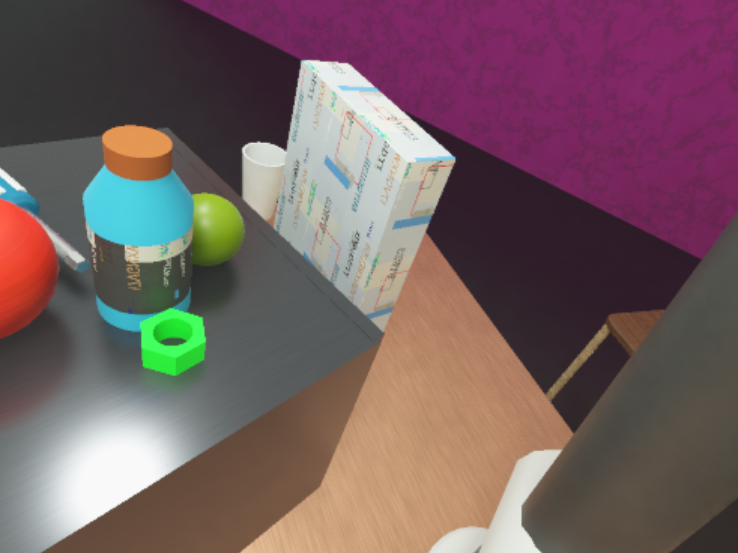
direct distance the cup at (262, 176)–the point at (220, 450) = 51.2 centimeters
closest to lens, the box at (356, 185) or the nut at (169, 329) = the nut
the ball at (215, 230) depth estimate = 32.4 centimeters
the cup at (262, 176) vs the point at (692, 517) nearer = the point at (692, 517)
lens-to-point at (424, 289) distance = 76.2 centimeters
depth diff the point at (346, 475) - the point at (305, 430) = 15.7 centimeters
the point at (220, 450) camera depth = 27.1 centimeters
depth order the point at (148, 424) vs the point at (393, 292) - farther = the point at (393, 292)
